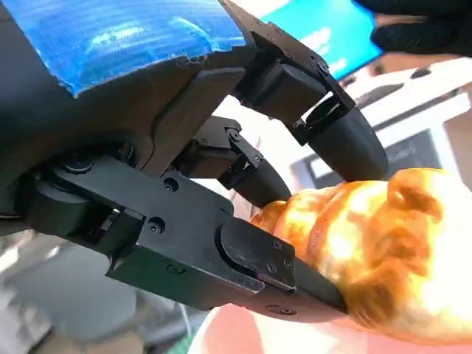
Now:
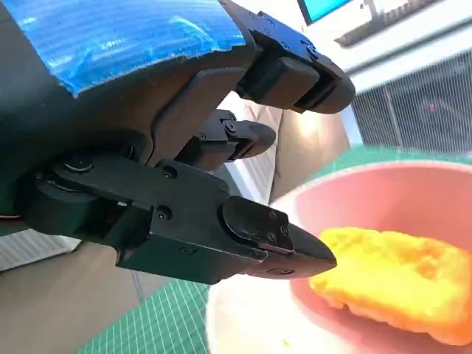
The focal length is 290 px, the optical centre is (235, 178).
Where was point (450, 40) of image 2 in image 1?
[388, 133]
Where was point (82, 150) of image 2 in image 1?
on the gripper
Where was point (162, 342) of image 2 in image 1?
out of view
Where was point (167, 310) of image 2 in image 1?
out of view
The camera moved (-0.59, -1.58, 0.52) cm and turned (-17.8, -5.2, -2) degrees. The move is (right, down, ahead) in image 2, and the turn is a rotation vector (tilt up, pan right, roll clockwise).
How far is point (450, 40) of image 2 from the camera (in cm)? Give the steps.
Match in image 1: (388, 133)
Lens distortion: small
With the camera's turn undone = (388, 133) rotated by (17.8, 5.2, 2) degrees = (446, 34)
Shift in y = 34 − 40 = -6 px, too small to triangulate
Estimated depth ≈ 71.8 cm
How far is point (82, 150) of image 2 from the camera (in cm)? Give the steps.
Match in image 1: it moves with the camera, so can't triangulate
Estimated depth ≈ 7.1 cm
